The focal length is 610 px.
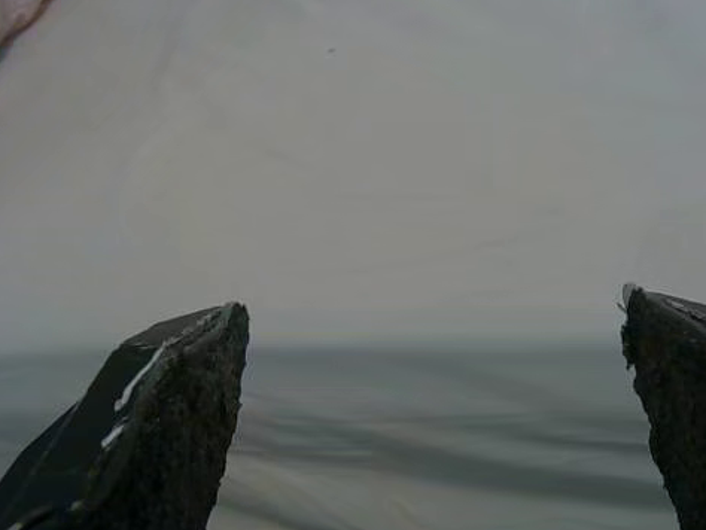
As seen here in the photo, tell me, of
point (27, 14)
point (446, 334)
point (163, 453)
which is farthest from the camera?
point (27, 14)

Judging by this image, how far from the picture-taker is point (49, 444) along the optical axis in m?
0.07

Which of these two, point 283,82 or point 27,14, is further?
point 27,14

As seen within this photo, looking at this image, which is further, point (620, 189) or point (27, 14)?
point (27, 14)

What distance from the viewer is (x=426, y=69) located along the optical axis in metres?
0.35

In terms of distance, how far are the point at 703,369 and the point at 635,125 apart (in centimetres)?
24.5

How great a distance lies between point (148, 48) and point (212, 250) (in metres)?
0.22

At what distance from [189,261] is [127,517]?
8.76 inches

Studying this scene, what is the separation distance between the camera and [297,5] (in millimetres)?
428

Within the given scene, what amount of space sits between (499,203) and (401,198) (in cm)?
4.5

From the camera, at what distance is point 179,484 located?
0.08 metres

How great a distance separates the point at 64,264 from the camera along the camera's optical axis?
29.4cm

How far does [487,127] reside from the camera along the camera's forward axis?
30.5 centimetres

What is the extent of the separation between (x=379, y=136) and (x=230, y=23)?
0.18 metres

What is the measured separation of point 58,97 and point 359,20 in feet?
0.67

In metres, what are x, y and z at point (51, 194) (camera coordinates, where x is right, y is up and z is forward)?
(-0.163, 0.038, 0.331)

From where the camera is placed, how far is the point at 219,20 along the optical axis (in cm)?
43.2

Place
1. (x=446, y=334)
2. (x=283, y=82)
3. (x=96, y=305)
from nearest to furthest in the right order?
1. (x=446, y=334)
2. (x=96, y=305)
3. (x=283, y=82)

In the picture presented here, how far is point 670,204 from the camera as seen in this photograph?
25.4 cm

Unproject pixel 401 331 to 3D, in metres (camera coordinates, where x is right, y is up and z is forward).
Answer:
(0.019, -0.026, 0.238)

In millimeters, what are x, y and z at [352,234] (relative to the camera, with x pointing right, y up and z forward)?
(0, 14, 272)

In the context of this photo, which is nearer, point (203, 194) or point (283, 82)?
point (203, 194)

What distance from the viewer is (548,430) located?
0.24 m
